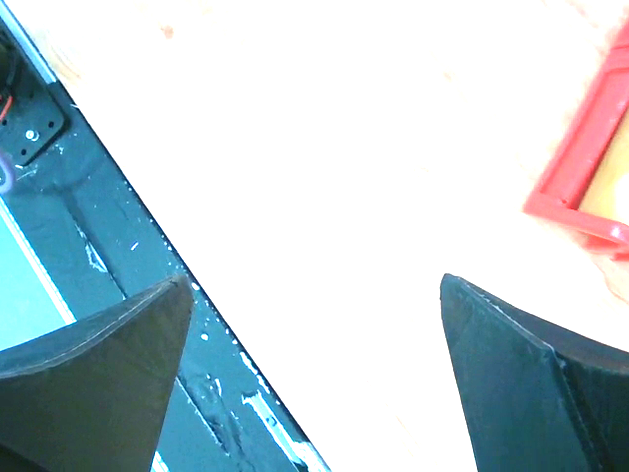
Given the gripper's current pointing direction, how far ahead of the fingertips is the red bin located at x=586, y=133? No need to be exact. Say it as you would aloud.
five inches
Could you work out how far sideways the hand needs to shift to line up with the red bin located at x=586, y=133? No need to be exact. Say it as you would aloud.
right by seven inches
